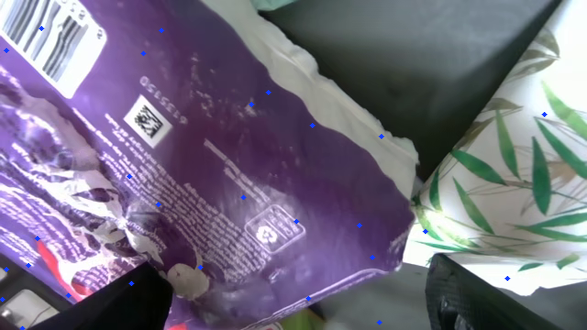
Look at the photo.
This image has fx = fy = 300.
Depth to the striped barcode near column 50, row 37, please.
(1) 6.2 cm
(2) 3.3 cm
(1) 6.2 cm
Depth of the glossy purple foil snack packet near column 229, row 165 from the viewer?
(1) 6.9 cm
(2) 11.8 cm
(1) 6.9 cm
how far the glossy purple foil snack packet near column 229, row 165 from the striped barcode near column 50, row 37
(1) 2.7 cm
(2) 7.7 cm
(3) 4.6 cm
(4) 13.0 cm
(3) 4.6 cm
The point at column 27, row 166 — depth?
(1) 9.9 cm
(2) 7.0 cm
(2) 7.0 cm
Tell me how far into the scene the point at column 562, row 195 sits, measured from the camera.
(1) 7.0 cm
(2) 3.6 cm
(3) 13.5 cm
(1) 7.0 cm
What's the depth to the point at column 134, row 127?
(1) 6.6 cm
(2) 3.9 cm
(1) 6.6 cm
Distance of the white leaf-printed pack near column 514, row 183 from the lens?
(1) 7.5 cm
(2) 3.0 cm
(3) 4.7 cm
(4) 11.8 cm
(1) 7.5 cm
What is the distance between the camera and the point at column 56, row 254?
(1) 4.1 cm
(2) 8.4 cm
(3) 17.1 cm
(2) 8.4 cm
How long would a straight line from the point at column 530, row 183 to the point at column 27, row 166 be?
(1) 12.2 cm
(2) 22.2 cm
(1) 12.2 cm
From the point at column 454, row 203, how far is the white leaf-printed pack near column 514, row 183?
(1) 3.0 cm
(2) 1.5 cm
(2) 1.5 cm
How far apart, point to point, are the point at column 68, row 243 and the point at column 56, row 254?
0.7 cm
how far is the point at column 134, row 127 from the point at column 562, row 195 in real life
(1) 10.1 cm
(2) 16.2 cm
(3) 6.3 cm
(1) 10.1 cm
